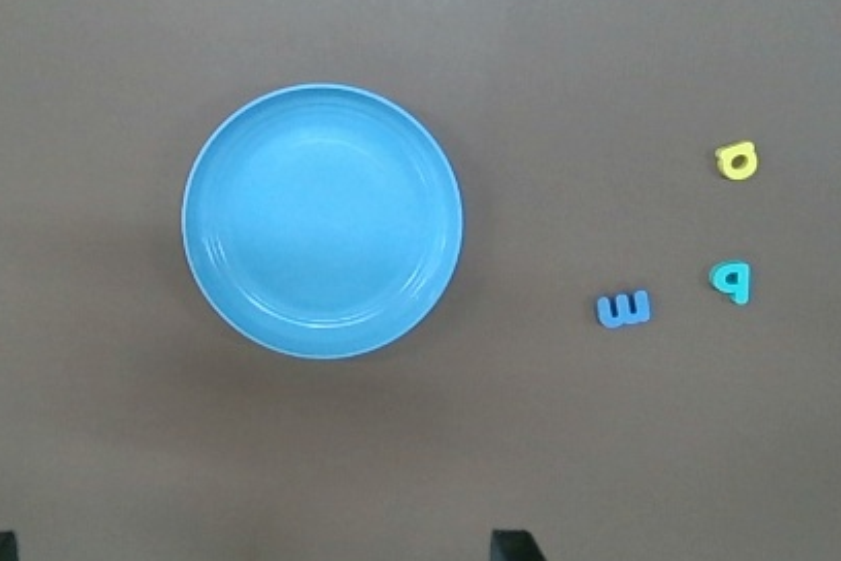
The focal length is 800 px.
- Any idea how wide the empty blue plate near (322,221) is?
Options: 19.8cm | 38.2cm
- 19.8cm
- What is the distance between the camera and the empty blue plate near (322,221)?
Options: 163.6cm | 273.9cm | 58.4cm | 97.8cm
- 58.4cm
